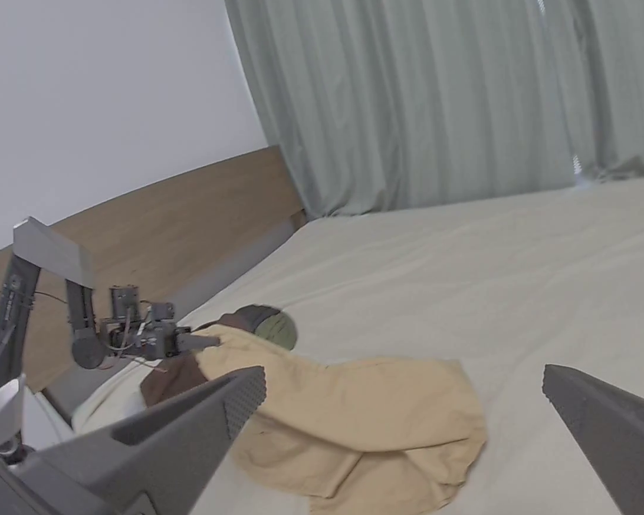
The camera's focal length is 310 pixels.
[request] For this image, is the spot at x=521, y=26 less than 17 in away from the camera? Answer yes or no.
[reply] no
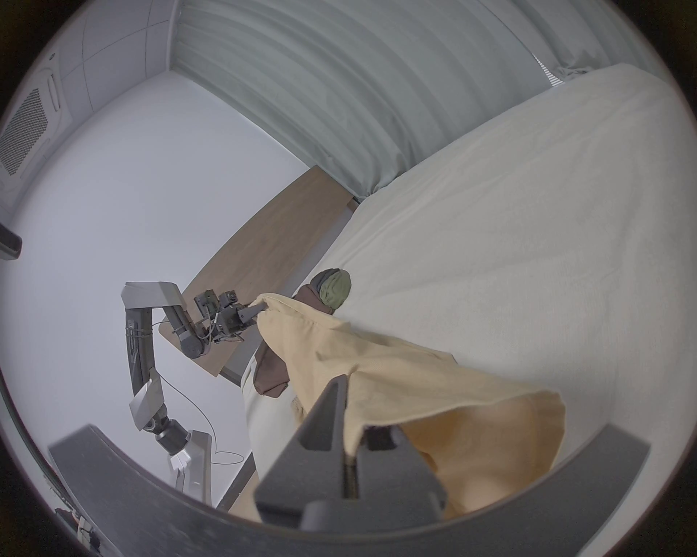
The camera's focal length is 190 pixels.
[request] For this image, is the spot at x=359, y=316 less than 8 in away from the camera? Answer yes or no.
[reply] no
